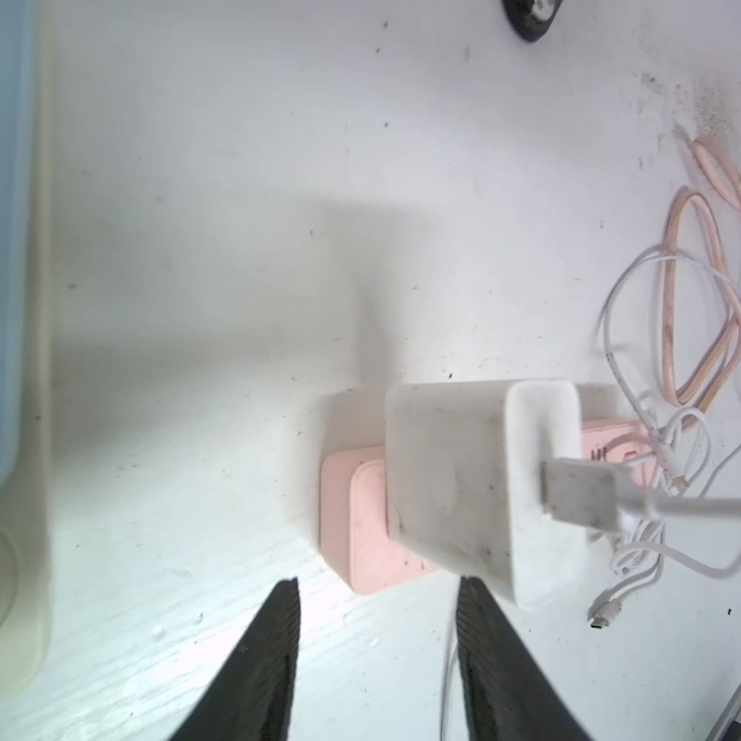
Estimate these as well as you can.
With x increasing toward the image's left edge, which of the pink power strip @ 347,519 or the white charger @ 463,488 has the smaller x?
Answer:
the white charger
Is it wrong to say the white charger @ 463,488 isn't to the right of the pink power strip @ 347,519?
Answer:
yes
